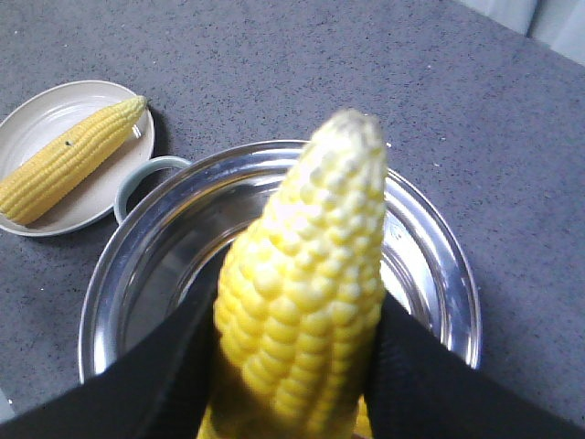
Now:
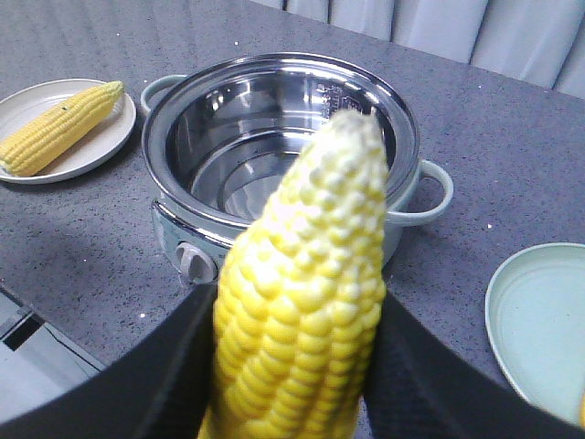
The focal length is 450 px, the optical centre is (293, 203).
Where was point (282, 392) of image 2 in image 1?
moved
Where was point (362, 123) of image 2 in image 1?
moved
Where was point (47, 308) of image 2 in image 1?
[23, 409]
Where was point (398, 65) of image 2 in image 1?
[525, 84]
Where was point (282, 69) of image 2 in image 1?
hidden
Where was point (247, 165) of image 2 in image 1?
hidden
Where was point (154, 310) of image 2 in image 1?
out of view
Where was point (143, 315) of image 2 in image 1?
out of view
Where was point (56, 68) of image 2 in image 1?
[89, 49]
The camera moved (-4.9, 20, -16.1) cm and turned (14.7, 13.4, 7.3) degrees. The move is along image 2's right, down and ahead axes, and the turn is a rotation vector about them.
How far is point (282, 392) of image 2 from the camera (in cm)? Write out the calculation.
In image 1: it moved, so can't triangulate
Estimated depth ≈ 9.7 cm
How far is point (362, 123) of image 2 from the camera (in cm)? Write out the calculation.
In image 1: it moved, so can't triangulate
Estimated depth ≈ 9.4 cm
